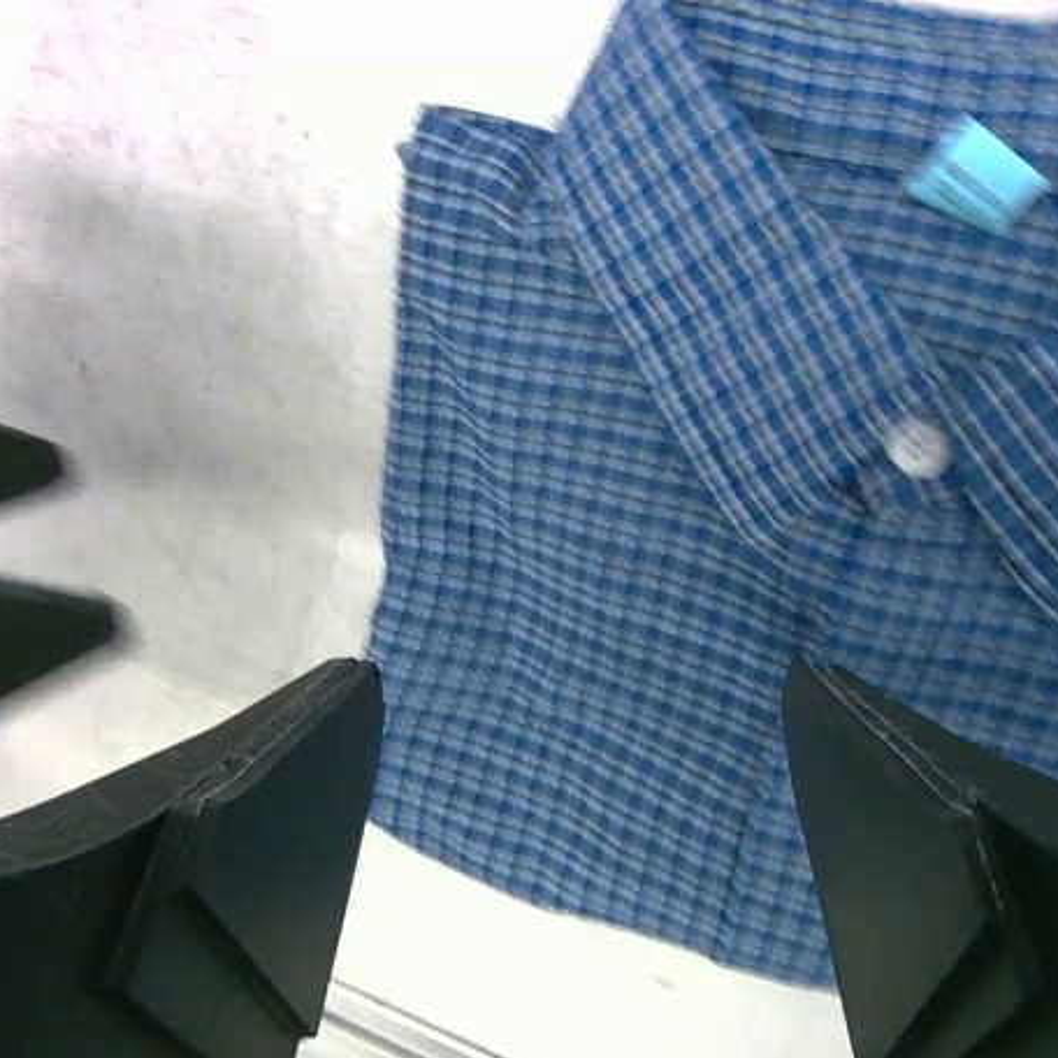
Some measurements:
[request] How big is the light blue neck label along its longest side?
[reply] Approximately 0.9 in.
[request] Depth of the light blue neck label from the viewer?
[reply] Approximately 7.0 in.
